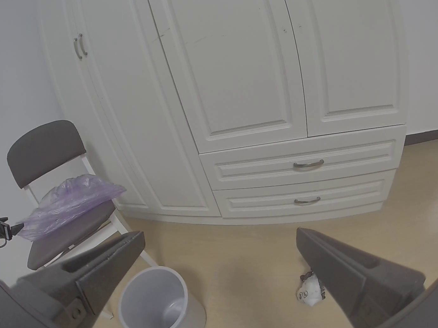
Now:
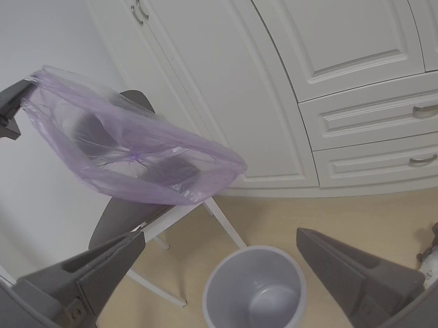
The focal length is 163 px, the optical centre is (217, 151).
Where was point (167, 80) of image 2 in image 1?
[97, 115]
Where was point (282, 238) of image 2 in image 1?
[190, 259]
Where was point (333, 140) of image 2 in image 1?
[227, 183]
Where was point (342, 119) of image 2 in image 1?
[233, 169]
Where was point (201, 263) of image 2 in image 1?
[124, 281]
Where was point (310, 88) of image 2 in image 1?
[208, 144]
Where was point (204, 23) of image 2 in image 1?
[131, 76]
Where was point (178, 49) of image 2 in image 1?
[108, 91]
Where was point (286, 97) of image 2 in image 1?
[190, 148]
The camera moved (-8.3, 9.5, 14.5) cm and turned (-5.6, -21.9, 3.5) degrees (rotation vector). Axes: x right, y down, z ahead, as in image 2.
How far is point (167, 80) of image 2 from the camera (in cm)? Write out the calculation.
Same point in image 1: (97, 115)
Lens distortion: too large to triangulate
Depth ≈ 68.2 cm
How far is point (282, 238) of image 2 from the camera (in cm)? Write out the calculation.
Same point in image 1: (190, 259)
Lens distortion: too large to triangulate
Depth ≈ 58.0 cm
